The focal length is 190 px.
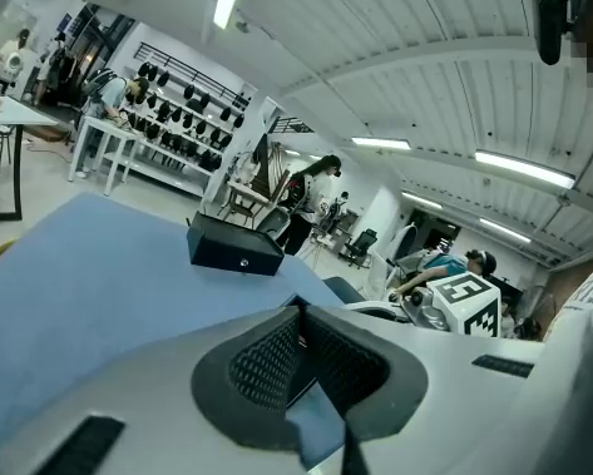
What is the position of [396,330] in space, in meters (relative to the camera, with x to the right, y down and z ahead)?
(0.043, 0.041, 0.074)

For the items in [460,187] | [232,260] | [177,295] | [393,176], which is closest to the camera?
[177,295]

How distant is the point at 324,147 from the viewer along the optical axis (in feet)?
13.613

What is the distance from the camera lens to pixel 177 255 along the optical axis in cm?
40.1

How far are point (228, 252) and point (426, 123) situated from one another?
122.24 inches

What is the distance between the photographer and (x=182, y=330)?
25.3 cm

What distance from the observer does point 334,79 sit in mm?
2058

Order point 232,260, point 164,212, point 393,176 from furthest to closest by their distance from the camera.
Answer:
point 393,176
point 164,212
point 232,260

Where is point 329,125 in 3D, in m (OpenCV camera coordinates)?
(0.743, -2.516, 3.801)

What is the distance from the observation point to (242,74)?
2689mm

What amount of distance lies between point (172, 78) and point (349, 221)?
14.156ft

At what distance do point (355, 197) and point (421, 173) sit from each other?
158.1cm

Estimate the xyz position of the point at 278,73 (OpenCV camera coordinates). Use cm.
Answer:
(-32.2, -289.8, 262.7)

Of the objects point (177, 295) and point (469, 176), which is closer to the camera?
point (177, 295)

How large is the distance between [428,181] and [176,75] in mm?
5253

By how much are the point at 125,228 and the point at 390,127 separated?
368.1cm

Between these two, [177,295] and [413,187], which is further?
[413,187]

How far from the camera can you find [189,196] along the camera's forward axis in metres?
3.091

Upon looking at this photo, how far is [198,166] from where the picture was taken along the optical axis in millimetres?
2883

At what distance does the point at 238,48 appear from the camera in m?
2.181

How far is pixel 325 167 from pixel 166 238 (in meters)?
1.566

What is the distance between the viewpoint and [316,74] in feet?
6.940

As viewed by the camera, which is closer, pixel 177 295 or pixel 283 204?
pixel 177 295
